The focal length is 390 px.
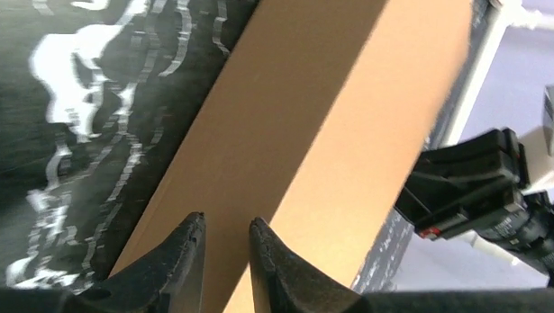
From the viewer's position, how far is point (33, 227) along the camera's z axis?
133mm

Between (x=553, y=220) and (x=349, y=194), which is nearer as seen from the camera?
(x=349, y=194)

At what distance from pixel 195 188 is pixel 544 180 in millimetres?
277

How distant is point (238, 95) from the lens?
0.18 metres

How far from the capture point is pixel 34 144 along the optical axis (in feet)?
0.41

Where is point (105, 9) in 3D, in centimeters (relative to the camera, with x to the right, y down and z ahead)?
(-5.9, -5.1, 12.9)

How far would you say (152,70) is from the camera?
15.5 centimetres

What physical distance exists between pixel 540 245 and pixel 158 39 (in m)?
0.36

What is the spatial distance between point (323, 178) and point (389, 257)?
638 mm

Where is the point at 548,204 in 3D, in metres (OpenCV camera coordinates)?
(0.233, 0.042, 0.361)

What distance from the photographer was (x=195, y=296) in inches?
4.69

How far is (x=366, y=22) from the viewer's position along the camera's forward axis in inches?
6.66

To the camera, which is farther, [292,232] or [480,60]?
[480,60]

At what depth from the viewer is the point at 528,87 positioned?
2.684 feet

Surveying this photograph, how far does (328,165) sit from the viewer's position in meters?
0.18

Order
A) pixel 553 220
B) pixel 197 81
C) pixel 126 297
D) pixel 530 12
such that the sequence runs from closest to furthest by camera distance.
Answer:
1. pixel 126 297
2. pixel 197 81
3. pixel 553 220
4. pixel 530 12

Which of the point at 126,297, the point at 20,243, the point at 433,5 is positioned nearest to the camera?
the point at 126,297

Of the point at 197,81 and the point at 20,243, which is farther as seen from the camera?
the point at 197,81

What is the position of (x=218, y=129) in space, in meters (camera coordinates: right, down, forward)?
(-0.027, -0.012, 0.177)

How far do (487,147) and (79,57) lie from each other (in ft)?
1.04

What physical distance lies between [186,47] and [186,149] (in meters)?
0.05

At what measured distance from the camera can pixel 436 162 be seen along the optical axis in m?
0.36

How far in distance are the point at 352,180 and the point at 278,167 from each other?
71 mm
